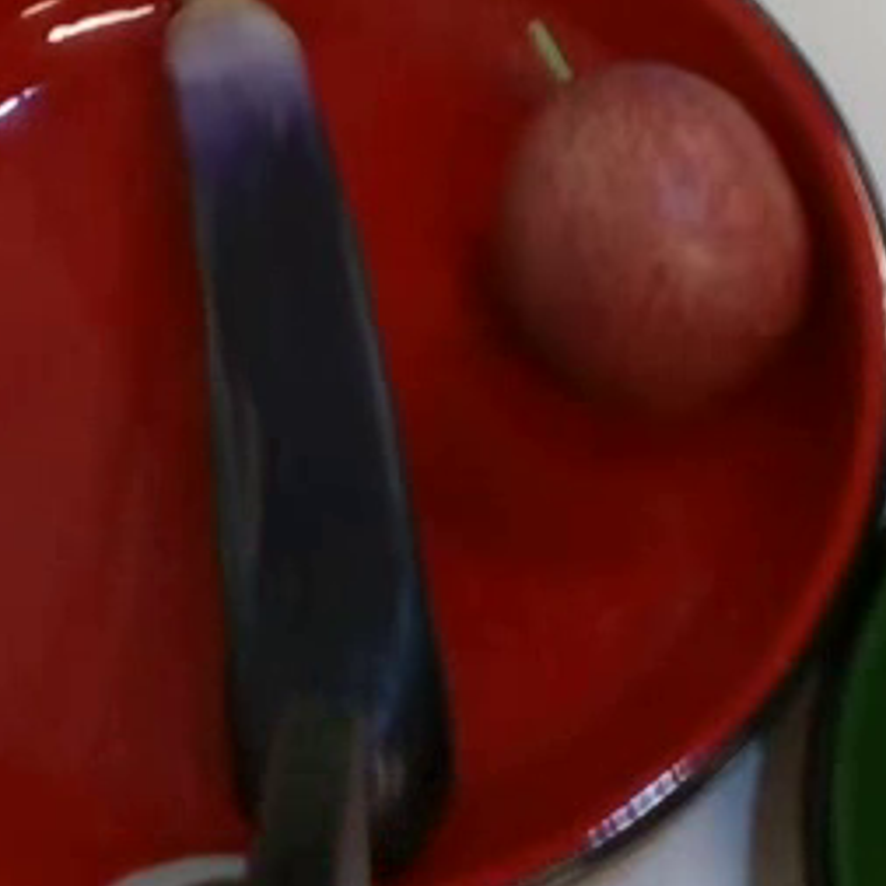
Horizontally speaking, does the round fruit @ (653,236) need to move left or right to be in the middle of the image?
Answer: left
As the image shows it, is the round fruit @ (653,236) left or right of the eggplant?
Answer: right
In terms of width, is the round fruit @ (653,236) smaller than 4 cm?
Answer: no
